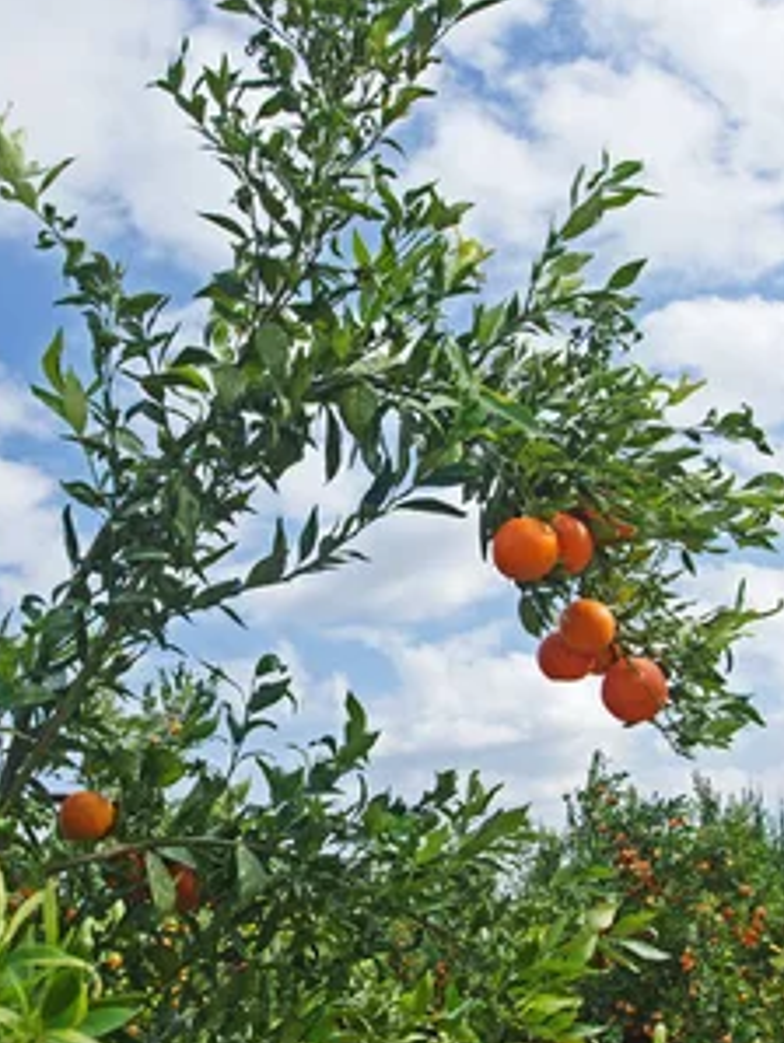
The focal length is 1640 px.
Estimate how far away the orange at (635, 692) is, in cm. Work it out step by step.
Edge pixels: (634, 657), (634, 726)
Physical size ≈ 10.0 cm
Apparent size = 726 − 657 = 69 px
Distance = focal length × physical size ÷ apparent size = 1640 × 10.0 ÷ 69 = 237.7 cm
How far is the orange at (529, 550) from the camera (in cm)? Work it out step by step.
Edge pixels: (525, 516), (525, 585)
Physical size ≈ 9.2 cm
Apparent size = 585 − 516 = 69 px
Distance = focal length × physical size ÷ apparent size = 1640 × 9.2 ÷ 69 = 218.7 cm
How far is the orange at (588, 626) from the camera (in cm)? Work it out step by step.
Edge pixels: (588, 599), (588, 658)
Physical size ≈ 8.4 cm
Apparent size = 658 − 599 = 59 px
Distance = focal length × physical size ÷ apparent size = 1640 × 8.4 ÷ 59 = 233.5 cm
